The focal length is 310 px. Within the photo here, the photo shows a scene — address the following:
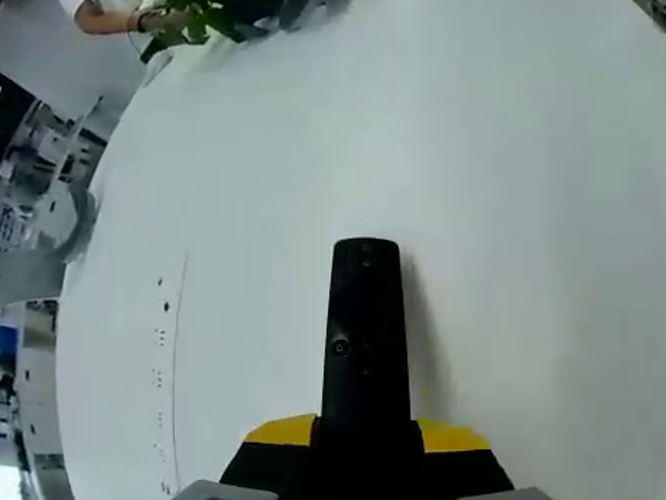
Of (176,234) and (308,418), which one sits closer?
(308,418)

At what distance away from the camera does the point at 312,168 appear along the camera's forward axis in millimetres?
247

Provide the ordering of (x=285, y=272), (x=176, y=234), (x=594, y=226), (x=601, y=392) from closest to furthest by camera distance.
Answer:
1. (x=601, y=392)
2. (x=594, y=226)
3. (x=285, y=272)
4. (x=176, y=234)

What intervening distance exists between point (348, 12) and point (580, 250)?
40.5 cm

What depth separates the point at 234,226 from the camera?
26.8cm

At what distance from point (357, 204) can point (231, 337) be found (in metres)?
0.144

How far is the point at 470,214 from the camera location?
0.178 m

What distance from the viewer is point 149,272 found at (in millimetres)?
319

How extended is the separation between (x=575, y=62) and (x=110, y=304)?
24.72 inches

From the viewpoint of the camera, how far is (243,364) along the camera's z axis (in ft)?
0.717

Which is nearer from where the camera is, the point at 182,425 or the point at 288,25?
the point at 182,425

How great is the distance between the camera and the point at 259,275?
0.237 metres

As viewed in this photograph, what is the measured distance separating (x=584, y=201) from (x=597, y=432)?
0.146m

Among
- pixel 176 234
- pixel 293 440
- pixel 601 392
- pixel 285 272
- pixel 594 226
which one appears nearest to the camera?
pixel 293 440

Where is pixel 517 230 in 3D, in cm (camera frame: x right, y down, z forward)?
(11.2, -1.3, 16.1)

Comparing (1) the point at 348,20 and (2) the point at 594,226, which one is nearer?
(2) the point at 594,226

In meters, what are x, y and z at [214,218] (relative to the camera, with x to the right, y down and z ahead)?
(-0.118, -0.031, 0.286)

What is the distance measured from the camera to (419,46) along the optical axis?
9.78 inches

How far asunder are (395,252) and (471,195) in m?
0.073

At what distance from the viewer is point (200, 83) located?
1.464 ft

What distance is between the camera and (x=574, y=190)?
0.491 feet

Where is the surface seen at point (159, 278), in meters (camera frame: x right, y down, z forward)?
(-0.198, 0.029, 0.305)

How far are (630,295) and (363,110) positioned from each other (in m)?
0.249
